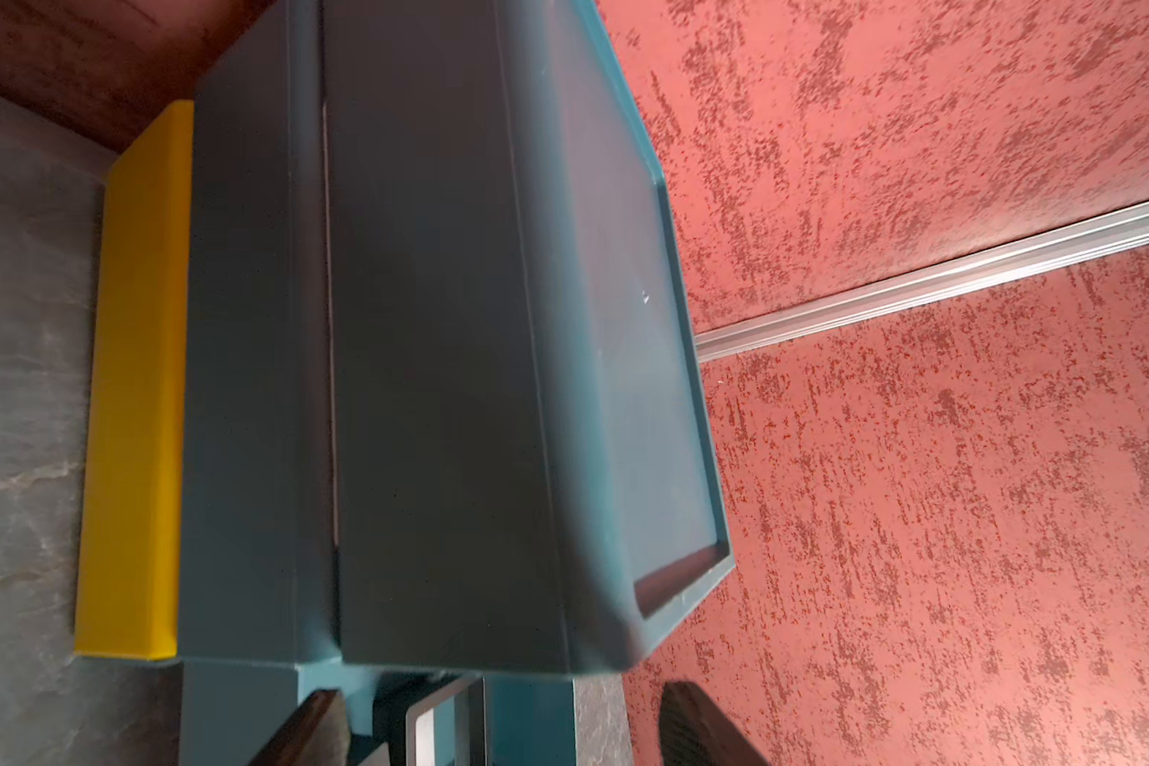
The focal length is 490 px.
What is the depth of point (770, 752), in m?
0.67
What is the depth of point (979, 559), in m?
0.58
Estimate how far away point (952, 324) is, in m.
0.61
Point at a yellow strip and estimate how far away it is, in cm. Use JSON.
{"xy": [126, 599], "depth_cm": 17.2}
